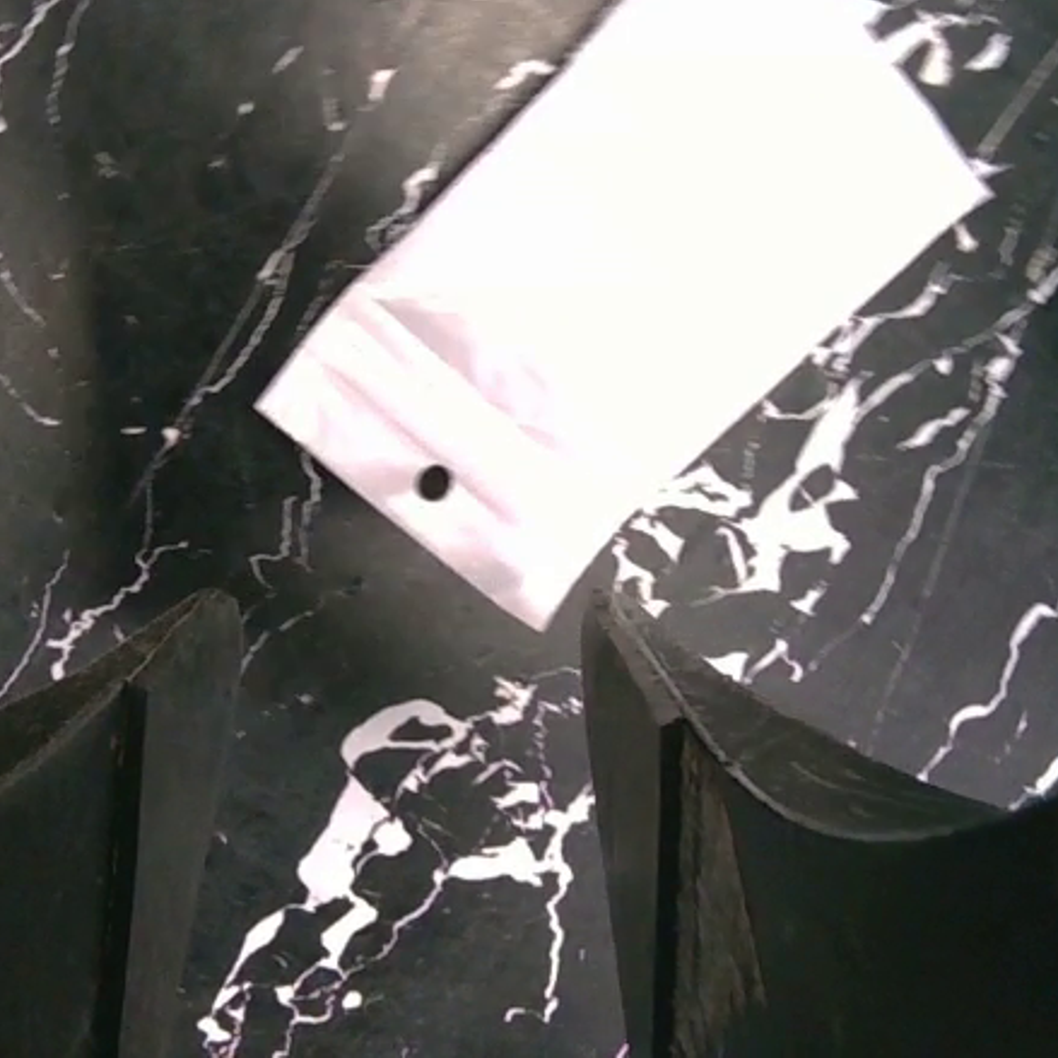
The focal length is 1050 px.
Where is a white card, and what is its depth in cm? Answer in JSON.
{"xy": [716, 184], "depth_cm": 15.0}
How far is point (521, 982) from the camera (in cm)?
21.8
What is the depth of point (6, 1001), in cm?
7.1
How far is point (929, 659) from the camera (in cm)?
19.8
